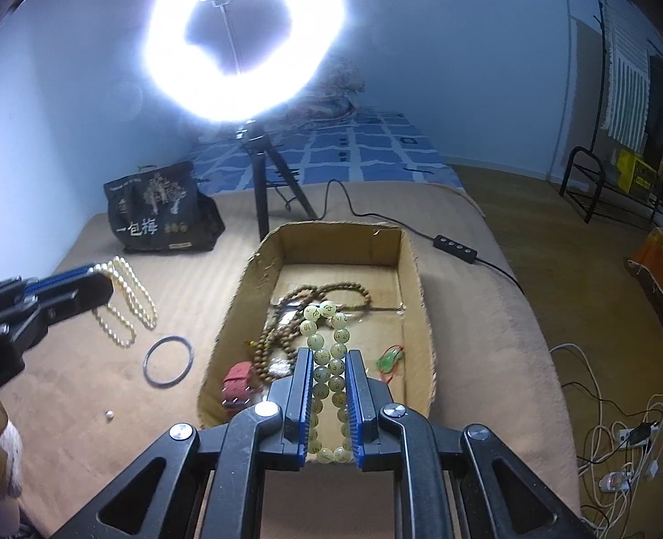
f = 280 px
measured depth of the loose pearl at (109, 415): 20.6cm
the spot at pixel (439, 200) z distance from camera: 51.2cm
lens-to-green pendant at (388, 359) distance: 25.5cm
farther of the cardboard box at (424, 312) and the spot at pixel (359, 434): the cardboard box at (424, 312)
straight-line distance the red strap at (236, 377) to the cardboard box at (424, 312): 16.5cm
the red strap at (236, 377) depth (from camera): 19.2cm
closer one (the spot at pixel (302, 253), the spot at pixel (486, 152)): the spot at pixel (302, 253)
